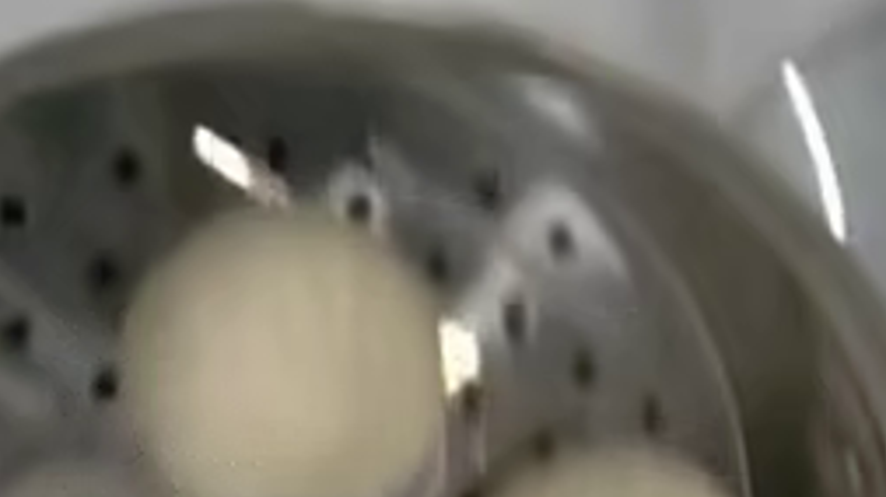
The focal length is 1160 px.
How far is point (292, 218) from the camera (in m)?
0.265
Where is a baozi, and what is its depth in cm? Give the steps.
Position in the image: (281, 376)
Edges: (131, 393), (438, 367)
Span in the image = √((438 - 131)² + (393 - 367)²) = 308 px
True span ≈ 6.9 cm
Distance = focal length · true span / span in the image = 1160 · 6.9 / 308 = 26.0 cm
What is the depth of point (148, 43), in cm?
19.3
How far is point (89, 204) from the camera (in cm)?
26.4
